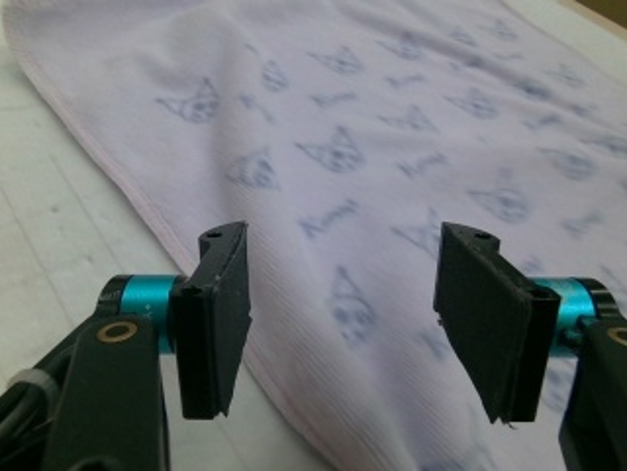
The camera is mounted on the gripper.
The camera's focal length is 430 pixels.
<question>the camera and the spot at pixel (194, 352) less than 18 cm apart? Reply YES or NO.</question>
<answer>YES</answer>
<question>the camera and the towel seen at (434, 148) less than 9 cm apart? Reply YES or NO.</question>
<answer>NO</answer>
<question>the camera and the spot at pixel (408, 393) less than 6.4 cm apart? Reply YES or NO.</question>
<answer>NO</answer>
